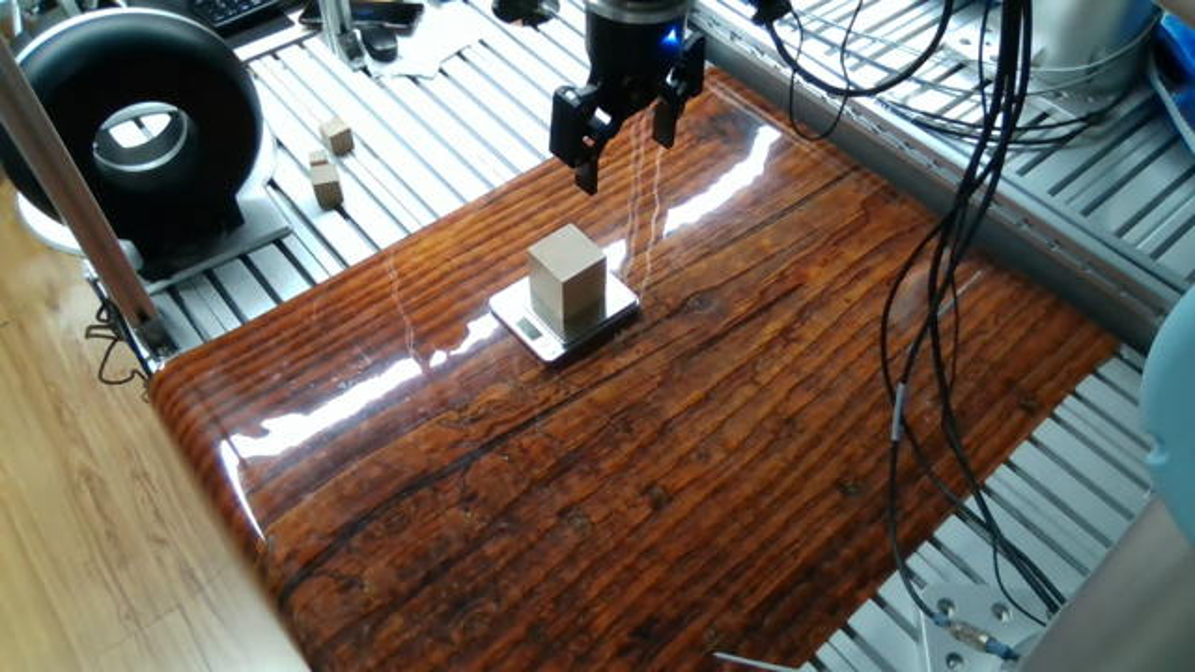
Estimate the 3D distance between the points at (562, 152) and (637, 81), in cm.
7.9
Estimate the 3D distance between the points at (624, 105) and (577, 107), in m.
0.045
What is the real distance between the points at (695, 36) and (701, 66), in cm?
2.8
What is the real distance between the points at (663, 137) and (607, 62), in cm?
13.8
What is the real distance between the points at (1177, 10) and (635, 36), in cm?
33.5
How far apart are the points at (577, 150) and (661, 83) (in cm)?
8.5
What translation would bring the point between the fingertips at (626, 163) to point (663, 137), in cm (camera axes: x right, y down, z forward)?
3.3, -2.5, 1.3
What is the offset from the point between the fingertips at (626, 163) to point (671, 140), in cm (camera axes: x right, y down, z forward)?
3.9, -2.1, 0.7
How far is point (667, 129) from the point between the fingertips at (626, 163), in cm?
4.6
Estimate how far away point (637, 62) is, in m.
0.621
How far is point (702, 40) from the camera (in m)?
0.685
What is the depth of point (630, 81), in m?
0.657
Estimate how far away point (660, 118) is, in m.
0.745
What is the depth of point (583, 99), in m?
0.632
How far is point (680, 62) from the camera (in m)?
0.712
